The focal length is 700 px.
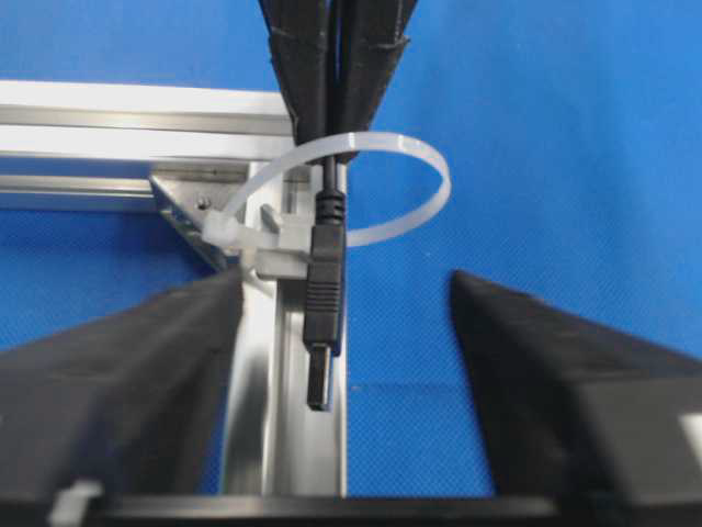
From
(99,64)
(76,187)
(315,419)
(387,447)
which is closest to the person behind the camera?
(315,419)

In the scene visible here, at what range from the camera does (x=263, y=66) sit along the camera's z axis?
0.860 feet

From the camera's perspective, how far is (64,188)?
0.21 m

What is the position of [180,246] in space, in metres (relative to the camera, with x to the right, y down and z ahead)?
(-0.050, -0.004, 0.220)

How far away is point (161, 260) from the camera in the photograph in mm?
217

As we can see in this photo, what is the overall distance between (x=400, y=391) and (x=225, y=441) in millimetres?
59

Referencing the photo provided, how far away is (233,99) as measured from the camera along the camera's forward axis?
215mm

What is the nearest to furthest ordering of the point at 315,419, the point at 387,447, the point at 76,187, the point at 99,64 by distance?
the point at 315,419 → the point at 387,447 → the point at 76,187 → the point at 99,64

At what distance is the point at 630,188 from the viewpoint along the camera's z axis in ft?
0.81

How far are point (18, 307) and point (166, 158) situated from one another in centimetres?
6.2

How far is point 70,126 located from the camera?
0.680 ft

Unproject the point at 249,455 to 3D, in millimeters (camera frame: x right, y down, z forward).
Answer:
(-20, 45, 159)

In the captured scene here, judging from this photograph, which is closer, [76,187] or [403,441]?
[403,441]

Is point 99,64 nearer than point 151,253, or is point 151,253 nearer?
point 151,253

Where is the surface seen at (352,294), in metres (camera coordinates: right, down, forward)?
(0.004, 0.011, 0.215)

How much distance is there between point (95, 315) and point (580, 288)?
0.15 m

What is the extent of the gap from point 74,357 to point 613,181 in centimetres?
20.8

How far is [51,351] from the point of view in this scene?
91 millimetres

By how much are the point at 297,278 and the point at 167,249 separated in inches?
2.18

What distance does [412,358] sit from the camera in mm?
206

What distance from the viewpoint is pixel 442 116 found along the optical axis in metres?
0.26

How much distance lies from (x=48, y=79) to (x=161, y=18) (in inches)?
1.99
